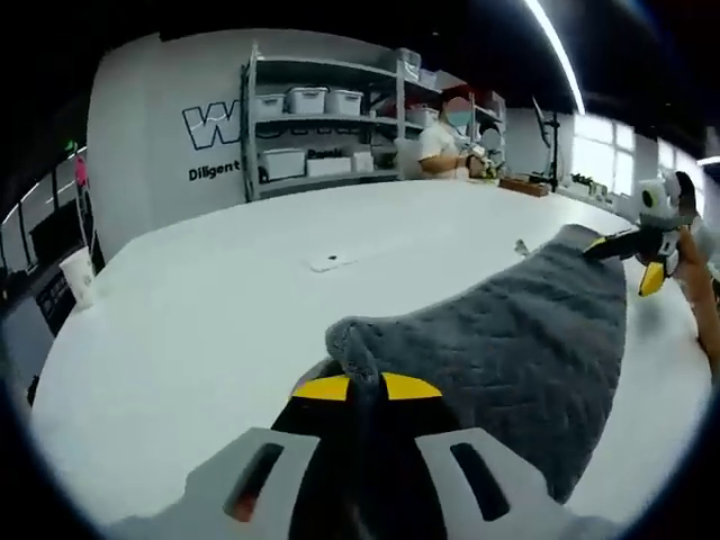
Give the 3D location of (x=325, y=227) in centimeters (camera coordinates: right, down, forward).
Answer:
(-7.1, -7.5, 42.1)

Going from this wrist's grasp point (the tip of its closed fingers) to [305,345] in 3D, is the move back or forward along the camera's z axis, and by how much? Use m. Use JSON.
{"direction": "forward", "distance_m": 0.041}

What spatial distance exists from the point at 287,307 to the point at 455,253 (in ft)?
0.741

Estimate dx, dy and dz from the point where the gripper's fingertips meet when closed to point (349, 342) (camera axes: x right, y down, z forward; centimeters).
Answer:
(-0.7, -0.6, 1.6)

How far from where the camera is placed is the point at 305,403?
8.3 cm

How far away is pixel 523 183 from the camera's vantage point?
1.030m

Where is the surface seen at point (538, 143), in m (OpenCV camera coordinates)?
(4.006, -2.914, 3.827)

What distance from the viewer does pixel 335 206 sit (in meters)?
0.594

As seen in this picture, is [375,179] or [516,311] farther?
[375,179]

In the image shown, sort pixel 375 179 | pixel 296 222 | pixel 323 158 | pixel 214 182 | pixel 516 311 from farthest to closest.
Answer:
1. pixel 375 179
2. pixel 323 158
3. pixel 214 182
4. pixel 296 222
5. pixel 516 311

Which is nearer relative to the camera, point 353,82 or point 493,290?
point 493,290

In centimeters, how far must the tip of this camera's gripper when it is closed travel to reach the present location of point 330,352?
2.5

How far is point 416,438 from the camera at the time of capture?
0.210 feet

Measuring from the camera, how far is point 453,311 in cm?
17.7

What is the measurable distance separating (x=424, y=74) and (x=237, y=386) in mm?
3388

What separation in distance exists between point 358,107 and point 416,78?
3.518 ft

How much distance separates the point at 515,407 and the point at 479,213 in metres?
0.526

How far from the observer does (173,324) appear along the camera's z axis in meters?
0.175

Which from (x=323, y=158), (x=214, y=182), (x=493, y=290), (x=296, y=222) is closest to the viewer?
(x=493, y=290)

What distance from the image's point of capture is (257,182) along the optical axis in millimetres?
1645

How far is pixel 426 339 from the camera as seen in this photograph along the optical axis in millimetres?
148

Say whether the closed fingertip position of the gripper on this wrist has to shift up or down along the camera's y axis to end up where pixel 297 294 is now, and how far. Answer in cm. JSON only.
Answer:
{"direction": "up", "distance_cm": 2.6}

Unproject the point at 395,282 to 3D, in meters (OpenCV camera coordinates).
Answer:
(0.031, 0.014, 0.244)

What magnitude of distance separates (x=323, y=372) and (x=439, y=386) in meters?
0.068

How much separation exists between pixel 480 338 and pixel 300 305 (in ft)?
0.506

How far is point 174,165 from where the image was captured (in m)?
1.545
